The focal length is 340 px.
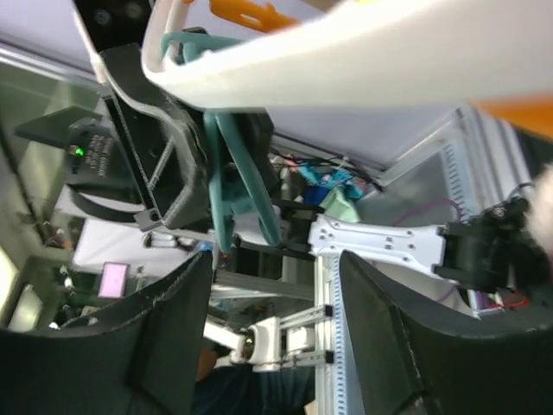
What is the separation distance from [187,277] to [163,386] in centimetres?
3.2

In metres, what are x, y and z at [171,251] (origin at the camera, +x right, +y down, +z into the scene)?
(-0.944, 0.347, 2.943)

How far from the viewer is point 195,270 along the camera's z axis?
0.385ft

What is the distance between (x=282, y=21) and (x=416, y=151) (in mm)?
540

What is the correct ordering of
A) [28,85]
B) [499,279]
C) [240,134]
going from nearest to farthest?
[240,134], [499,279], [28,85]

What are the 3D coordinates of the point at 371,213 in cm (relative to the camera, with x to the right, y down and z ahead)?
(21.3, 0.6, 78.3)

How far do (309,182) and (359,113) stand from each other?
29.7 cm

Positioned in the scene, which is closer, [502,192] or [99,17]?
[99,17]

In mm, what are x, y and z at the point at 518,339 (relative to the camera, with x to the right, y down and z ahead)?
(30, 16, 42)

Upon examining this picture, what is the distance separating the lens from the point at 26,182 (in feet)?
12.538

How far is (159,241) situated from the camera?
2889 mm

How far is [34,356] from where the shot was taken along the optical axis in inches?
1.79

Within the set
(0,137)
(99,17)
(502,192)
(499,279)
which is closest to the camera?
(99,17)

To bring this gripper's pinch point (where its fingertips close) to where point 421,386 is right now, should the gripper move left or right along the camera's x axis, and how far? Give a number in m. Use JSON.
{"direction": "right", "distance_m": 0.029}

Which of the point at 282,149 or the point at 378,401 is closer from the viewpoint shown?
the point at 378,401

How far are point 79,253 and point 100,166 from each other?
9.698 feet

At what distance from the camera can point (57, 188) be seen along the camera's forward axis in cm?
390.8

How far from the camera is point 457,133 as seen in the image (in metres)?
0.610

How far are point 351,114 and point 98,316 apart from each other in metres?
0.635

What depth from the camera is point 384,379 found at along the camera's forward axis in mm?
88

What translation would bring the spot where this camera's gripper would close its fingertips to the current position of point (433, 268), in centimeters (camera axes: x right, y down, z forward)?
(18.9, 5.0, 26.2)

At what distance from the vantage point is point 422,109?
2.069 ft

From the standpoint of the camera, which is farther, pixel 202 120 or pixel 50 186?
pixel 50 186

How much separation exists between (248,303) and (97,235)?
135.8cm

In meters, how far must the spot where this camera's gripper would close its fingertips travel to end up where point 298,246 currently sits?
0.393

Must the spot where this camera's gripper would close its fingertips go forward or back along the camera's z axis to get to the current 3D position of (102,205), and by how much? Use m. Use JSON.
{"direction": "forward", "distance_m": 0.118}

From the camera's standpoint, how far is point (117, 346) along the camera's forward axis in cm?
6.1
